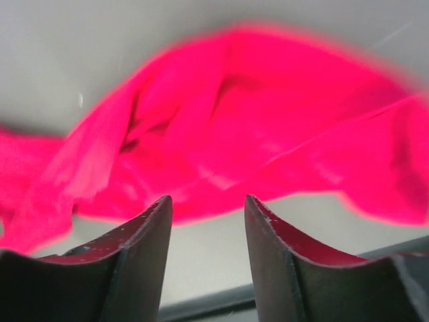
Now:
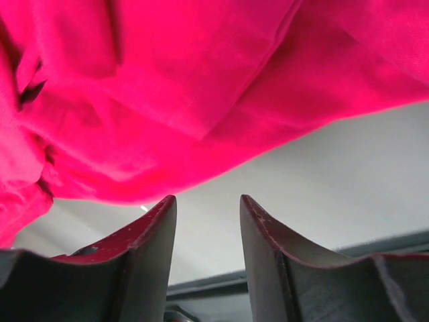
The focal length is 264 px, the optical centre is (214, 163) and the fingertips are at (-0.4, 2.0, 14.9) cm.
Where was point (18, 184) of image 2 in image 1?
[66, 199]
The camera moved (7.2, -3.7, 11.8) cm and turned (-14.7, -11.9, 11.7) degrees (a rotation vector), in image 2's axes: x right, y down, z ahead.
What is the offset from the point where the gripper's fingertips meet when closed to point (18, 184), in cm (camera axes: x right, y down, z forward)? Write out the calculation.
Match in image 1: (66, 199)
Lens distortion: small
Corrected for the turn = (66, 199) rotated by (14.7, 11.9, -11.7) degrees = (135, 152)
Disparity in x = 135 - 18 = 117 px
Pixels from centre = 135 - 214 = -79 px
Depth = (focal length * move right - pixels from centre * move ahead) / disparity = (264 * 7.2 - (-79) * 11.8) / 117 = (1900.8 - (-932.2)) / 117 = 2833 / 117 = 24.2 cm
Right of the camera ≈ -18.3 cm
Down from the camera ≈ 2.0 cm
From the fingertips = (right, down, depth) - fingertips = (-18.3, 2.0, 24.2) - (-0.4, 2.0, 14.9) = (-17.9, 0.0, 9.3) cm
Would the fingertips close on that exact spot? no
